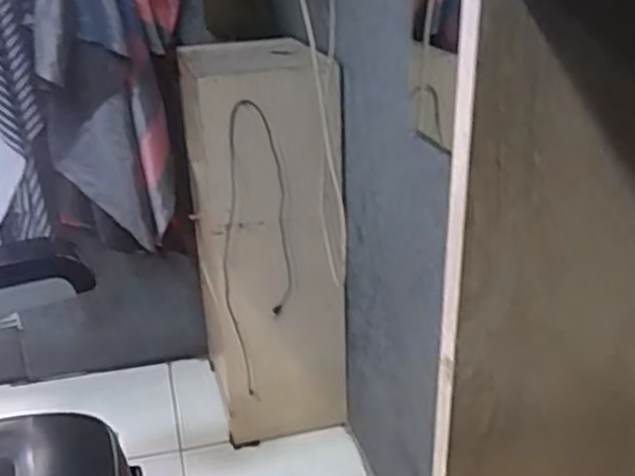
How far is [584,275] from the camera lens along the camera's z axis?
0.991ft

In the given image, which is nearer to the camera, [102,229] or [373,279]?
[373,279]

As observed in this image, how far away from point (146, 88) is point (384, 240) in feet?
2.165

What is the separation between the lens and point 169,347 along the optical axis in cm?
202.7

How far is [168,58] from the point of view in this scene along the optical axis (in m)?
1.725

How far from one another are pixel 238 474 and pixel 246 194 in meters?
0.648

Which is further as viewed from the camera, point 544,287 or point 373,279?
point 373,279

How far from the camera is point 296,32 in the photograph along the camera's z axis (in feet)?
5.750

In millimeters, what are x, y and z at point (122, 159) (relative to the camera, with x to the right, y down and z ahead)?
(-461, -186, 1644)

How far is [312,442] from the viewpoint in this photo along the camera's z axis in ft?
5.589

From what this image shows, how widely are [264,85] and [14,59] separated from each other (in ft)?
1.725

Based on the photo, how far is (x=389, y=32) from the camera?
1.302 metres

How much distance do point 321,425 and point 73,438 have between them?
909 millimetres

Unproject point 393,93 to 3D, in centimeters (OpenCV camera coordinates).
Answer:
(14.6, -27.9, 136.7)

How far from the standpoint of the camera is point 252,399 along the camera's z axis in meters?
1.695

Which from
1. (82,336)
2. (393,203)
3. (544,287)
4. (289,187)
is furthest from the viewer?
(82,336)

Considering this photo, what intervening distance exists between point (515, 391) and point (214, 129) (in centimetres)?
128.4

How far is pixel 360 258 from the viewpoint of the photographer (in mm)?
1503

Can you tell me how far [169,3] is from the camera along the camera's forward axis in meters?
1.627

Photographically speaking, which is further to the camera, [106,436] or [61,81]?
[61,81]

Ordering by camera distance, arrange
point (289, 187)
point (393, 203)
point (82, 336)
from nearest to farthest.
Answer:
point (393, 203)
point (289, 187)
point (82, 336)

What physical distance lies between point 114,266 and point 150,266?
9.2 centimetres

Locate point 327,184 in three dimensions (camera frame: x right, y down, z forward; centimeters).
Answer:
(2.2, -11.7, 154.9)
